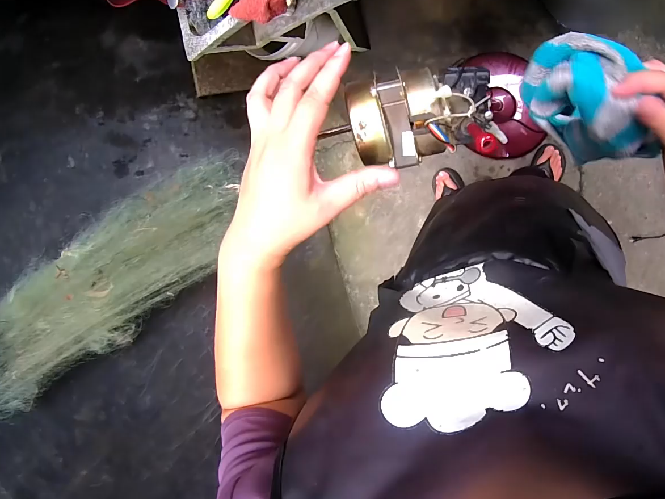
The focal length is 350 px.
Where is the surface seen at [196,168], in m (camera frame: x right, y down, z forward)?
(-0.412, -0.242, 0.975)

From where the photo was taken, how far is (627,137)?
0.620 feet

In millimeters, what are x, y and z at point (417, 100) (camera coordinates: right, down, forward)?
(60, -116, 247)

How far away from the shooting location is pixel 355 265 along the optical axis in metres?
1.77

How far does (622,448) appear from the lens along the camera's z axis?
11.0cm

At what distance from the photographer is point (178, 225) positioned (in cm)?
83.9

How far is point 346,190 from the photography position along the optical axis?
25.5 cm

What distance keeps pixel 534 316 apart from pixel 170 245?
0.85 metres

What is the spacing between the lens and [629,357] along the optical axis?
0.14 metres

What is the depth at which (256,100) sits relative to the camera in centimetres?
25.2

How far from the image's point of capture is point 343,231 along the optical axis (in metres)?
1.68

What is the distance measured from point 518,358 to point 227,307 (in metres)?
0.24

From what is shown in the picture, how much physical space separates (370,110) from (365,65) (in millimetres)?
1179

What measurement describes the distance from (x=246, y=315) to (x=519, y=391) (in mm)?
223

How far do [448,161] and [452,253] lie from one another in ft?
3.29

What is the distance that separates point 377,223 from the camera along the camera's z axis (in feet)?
5.12

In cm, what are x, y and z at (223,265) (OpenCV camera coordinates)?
(-9.5, 1.2, 29.3)
